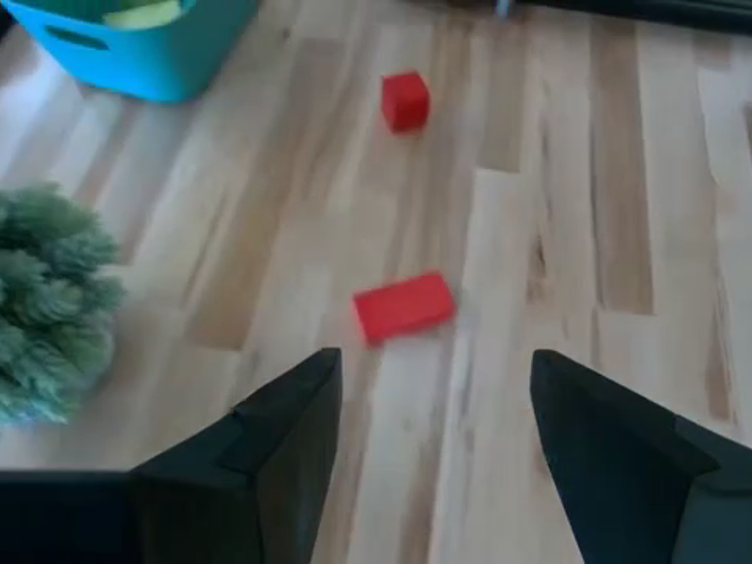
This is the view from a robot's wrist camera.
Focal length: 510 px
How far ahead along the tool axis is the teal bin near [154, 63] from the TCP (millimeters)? 293 millimeters.
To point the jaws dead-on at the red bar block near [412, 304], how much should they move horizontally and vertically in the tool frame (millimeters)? Left: 3 millimeters, down: 66 millimeters.
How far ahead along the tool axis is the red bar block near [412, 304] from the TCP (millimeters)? 205 millimeters.
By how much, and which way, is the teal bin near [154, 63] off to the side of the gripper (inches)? Left: 7.3 inches.
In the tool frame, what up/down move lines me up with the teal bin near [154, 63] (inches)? Up: 3.3 inches.
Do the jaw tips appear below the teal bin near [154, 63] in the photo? Yes.
